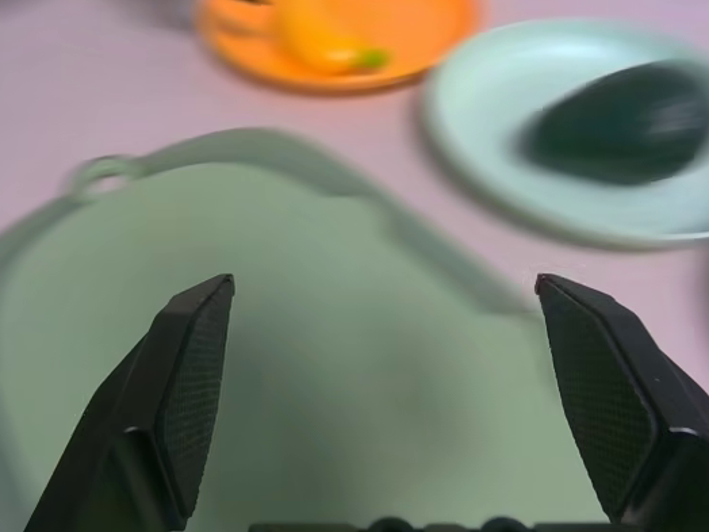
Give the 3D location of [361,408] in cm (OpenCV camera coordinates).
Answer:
(0.3, 5.5, 20.6)

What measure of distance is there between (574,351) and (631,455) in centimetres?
2.8

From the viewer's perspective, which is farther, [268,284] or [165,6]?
[165,6]

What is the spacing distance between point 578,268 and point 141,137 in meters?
0.249

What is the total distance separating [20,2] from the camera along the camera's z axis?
41.3 cm

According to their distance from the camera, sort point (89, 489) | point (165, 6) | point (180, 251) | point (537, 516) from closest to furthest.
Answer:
point (89, 489) → point (537, 516) → point (180, 251) → point (165, 6)

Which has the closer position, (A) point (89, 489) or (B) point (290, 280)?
(A) point (89, 489)

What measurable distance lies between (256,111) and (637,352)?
11.00 inches

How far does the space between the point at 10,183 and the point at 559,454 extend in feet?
0.982

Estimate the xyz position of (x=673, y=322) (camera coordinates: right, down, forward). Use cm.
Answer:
(13.8, 2.5, 23.3)

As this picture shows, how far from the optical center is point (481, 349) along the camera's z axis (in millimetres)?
223

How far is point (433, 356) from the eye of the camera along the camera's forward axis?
0.724 feet

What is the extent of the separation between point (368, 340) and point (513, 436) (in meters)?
0.067

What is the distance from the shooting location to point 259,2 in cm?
39.9

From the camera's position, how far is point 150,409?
0.265 feet

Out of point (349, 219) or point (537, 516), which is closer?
point (537, 516)

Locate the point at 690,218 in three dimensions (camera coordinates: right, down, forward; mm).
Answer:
(163, -23, 261)

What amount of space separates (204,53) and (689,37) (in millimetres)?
340

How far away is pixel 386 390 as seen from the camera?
21.1 cm

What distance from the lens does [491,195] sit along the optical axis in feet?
0.916

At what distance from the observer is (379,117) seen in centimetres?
32.1

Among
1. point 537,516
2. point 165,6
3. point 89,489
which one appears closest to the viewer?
point 89,489

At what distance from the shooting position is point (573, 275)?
248mm
